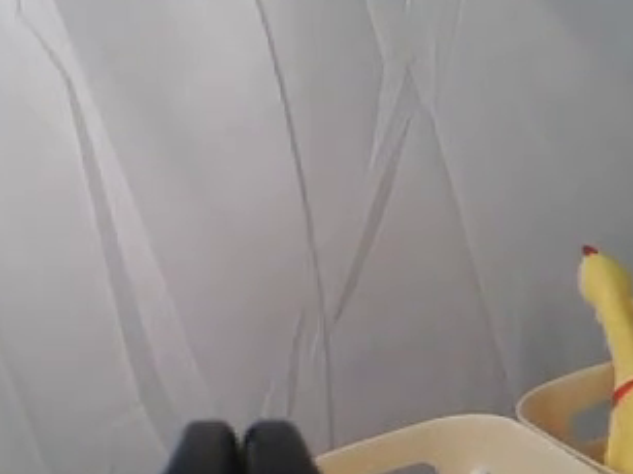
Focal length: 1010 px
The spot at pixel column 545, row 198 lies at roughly 92 cm from the camera.
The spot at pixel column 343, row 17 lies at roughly 86 cm from the camera.
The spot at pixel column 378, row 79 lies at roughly 87 cm from the camera.
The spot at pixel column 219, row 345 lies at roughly 86 cm from the camera.
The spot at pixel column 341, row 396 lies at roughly 90 cm from the camera.
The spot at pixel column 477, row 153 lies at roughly 90 cm from the camera.
